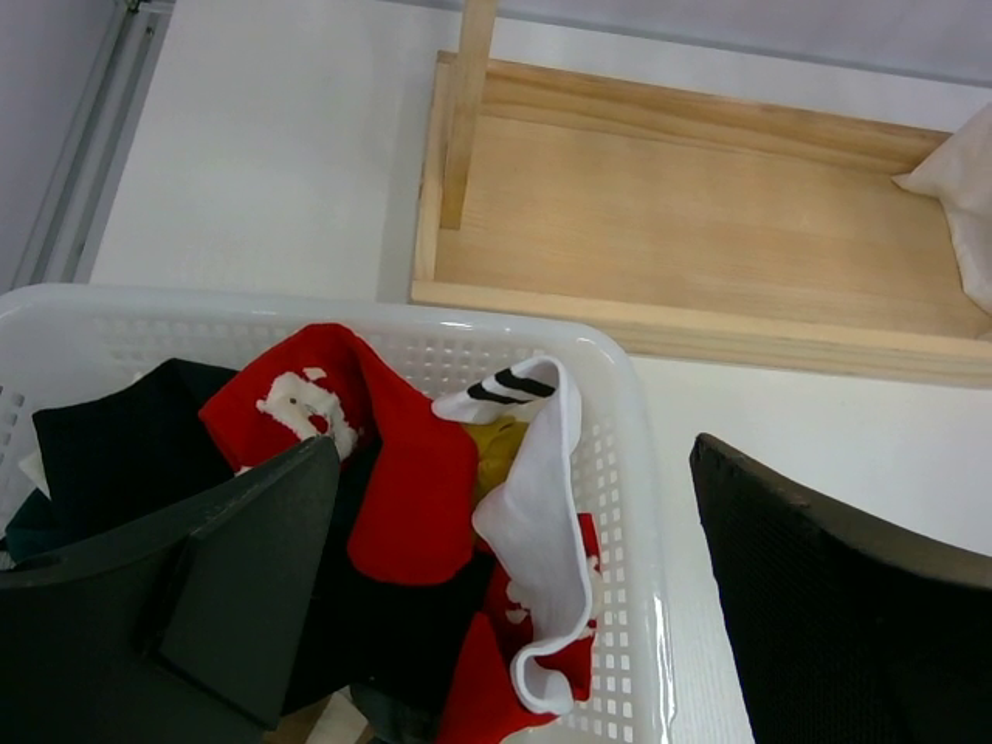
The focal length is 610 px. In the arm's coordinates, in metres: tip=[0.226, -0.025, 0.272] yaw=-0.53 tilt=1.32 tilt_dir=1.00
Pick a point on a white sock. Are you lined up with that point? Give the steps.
White sock: at (529, 523)
Where the gripper would land if it went straight down: (452, 567)
Offset right in the picture ≈ 0.035 m
Offset up in the picture ≈ 0.017 m
Picture right, in the arm's axes = (cos(yaw), sin(yaw)) = (cos(-0.53), sin(-0.53)) = (0.863, -0.506)
Picture up, in the arm's axes = (-sin(yaw), cos(yaw)) = (0.506, 0.863)
Move = offset right × picture right + offset up × picture up = 0.035 × (0.863, -0.506) + 0.017 × (0.506, 0.863) = (0.039, -0.003) m
Goal = tip + move = (0.226, -0.025) + (0.039, -0.003) = (0.265, -0.028) m
Length of the move = √(0.039² + (-0.003)²) = 0.039 m
Lined up (within 0.02 m)? 0.039 ≥ 0.02, so no
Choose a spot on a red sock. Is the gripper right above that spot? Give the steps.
Red sock: at (318, 383)
Where the gripper would land if it went straight down: (452, 567)
Offset right in the picture ≈ -0.077 m
Offset up in the picture ≈ 0.087 m
Picture right, in the arm's axes = (cos(yaw), sin(yaw)) = (cos(-0.53), sin(-0.53)) = (0.863, -0.506)
Picture up, in the arm's axes = (-sin(yaw), cos(yaw)) = (0.506, 0.863)
Move = offset right × picture right + offset up × picture up = -0.077 × (0.863, -0.506) + 0.087 × (0.506, 0.863) = (-0.022, 0.114) m
Goal = tip + move = (0.226, -0.025) + (-0.022, 0.114) = (0.204, 0.089) m
Length of the move = √((-0.022)² + 0.114²) = 0.116 m
Lined up (within 0.02 m)? 0.116 ≥ 0.02, so no
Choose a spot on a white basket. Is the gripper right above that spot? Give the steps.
White basket: at (73, 341)
Where the gripper would land if it went straight down: (452, 567)
Offset right in the picture ≈ -0.208 m
Offset up in the picture ≈ 0.106 m
Picture right, in the arm's axes = (cos(yaw), sin(yaw)) = (cos(-0.53), sin(-0.53)) = (0.863, -0.506)
Picture up, in the arm's axes = (-sin(yaw), cos(yaw)) = (0.506, 0.863)
Move = offset right × picture right + offset up × picture up = -0.208 × (0.863, -0.506) + 0.106 × (0.506, 0.863) = (-0.126, 0.197) m
Goal = tip + move = (0.226, -0.025) + (-0.126, 0.197) = (0.100, 0.172) m
Length of the move = √((-0.126)² + 0.197²) = 0.234 m
Lined up (within 0.02 m)? 0.234 ≥ 0.02, so no
